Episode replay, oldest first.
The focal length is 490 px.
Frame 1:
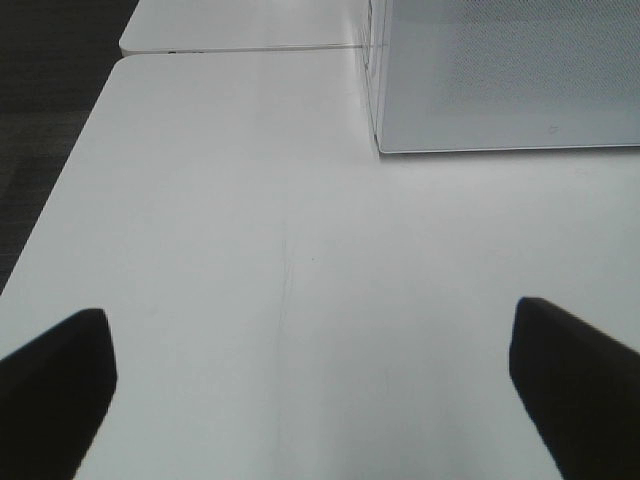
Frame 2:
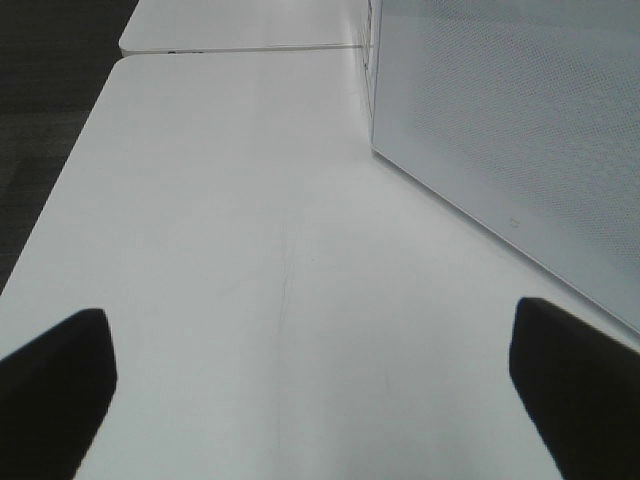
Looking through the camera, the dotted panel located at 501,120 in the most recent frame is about 15.0 inches away.
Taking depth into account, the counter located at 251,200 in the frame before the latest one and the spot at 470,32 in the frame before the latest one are 10.1 inches apart.
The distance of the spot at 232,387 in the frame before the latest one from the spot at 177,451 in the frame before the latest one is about 2.2 inches.
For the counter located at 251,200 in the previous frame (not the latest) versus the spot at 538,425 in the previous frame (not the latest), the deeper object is the counter located at 251,200 in the previous frame (not the latest).
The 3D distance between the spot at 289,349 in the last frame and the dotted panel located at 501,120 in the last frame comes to 9.6 inches.
